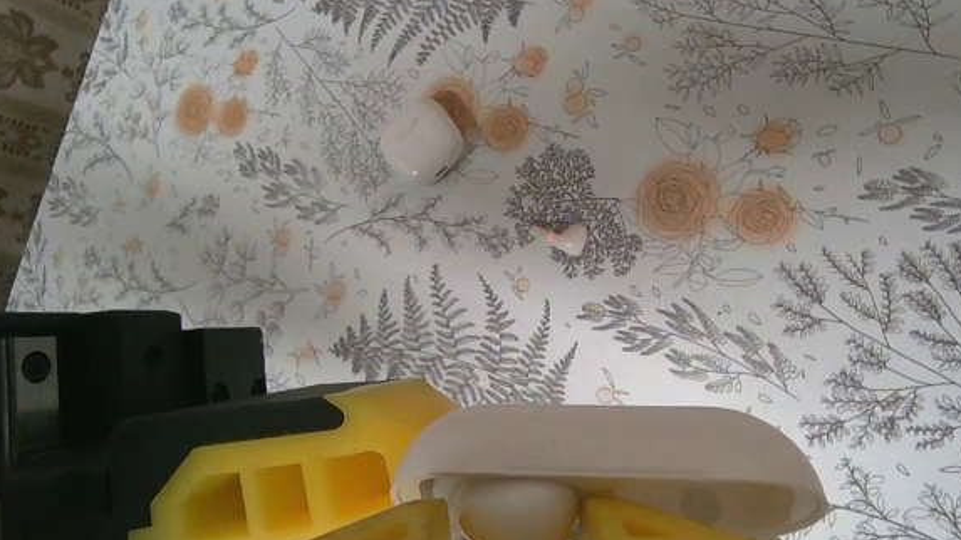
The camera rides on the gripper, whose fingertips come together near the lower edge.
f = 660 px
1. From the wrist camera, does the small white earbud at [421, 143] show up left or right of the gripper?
left
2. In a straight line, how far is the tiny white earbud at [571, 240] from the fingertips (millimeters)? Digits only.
259
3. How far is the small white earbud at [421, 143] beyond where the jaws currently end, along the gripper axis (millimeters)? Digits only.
298
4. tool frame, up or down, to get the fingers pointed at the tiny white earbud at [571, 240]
down
